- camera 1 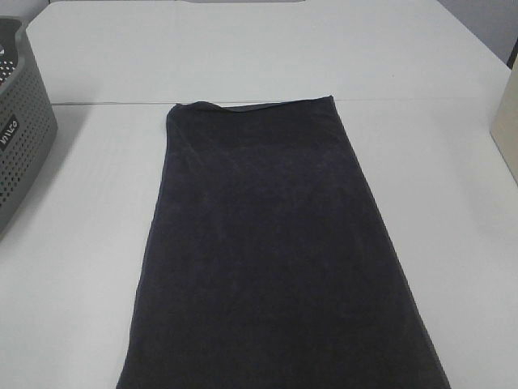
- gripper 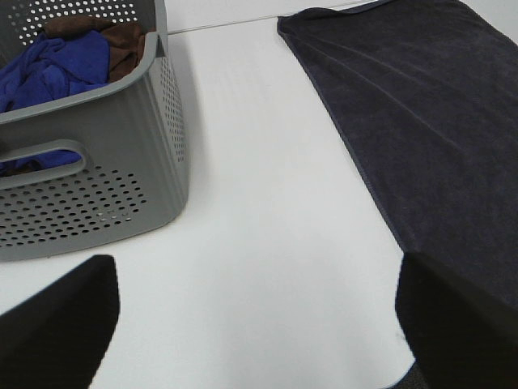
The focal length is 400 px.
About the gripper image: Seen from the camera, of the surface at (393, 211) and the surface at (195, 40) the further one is the surface at (195, 40).
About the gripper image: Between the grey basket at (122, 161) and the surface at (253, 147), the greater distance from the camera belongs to the surface at (253, 147).
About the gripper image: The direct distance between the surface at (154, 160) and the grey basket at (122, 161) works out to 2.9 cm.
